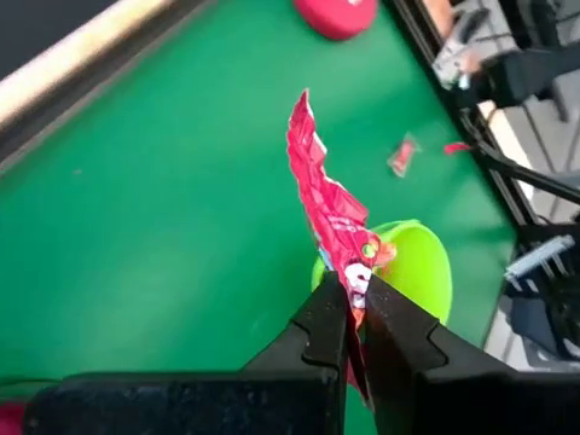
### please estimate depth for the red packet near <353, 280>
3.8 inches

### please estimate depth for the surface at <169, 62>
15.9 inches

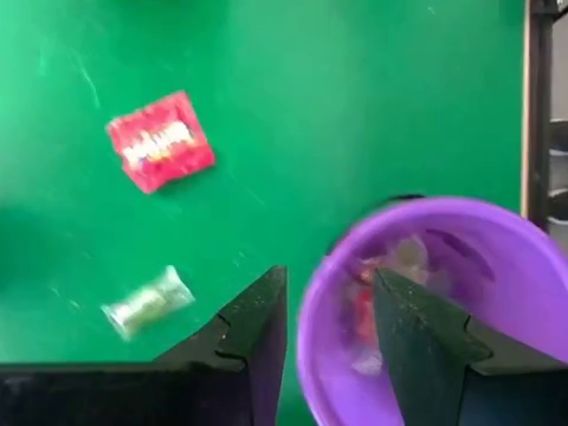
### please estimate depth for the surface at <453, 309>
3.0 inches

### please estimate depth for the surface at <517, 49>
13.4 inches

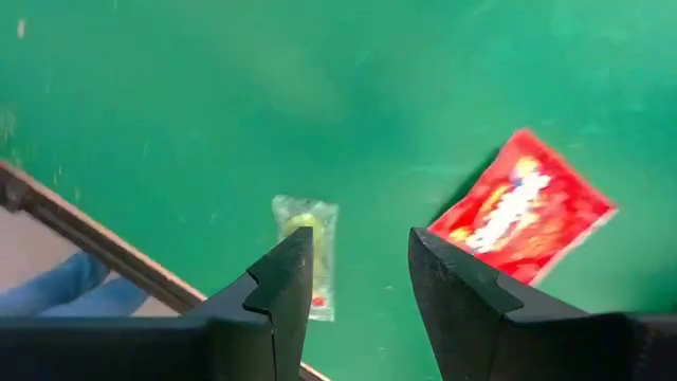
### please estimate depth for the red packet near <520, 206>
8.1 inches

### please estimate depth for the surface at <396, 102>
7.8 inches

